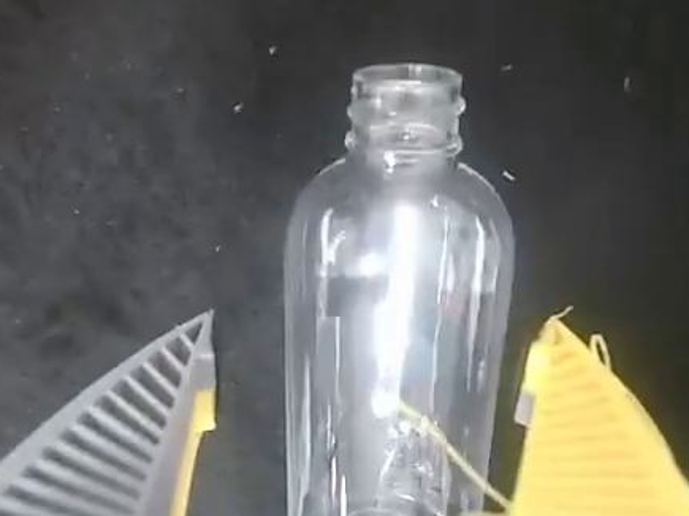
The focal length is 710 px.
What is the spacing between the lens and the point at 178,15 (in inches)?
6.22

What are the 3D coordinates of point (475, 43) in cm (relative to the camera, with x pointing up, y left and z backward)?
(4.7, -2.9, -15.8)

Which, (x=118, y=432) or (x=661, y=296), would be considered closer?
(x=118, y=432)

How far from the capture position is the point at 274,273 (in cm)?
17.3

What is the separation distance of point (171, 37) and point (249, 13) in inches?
0.73

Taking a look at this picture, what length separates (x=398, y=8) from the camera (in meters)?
0.156

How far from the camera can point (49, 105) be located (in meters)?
0.165

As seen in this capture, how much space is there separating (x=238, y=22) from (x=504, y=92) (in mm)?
61

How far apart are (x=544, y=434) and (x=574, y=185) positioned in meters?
0.079

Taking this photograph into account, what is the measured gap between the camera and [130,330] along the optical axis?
180 mm

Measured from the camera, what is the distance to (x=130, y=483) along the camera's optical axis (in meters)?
0.092

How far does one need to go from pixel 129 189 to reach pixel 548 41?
0.334 ft

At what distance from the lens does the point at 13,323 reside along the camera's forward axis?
18.1 cm

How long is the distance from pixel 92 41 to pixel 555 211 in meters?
0.113

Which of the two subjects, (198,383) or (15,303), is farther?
(15,303)

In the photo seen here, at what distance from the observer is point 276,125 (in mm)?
164

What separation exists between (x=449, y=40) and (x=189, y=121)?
62 millimetres

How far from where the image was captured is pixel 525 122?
6.37 inches

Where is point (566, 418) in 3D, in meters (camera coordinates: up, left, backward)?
(-0.023, -0.032, -0.105)

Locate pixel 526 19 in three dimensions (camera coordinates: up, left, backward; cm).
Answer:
(5.2, -3.9, -15.6)
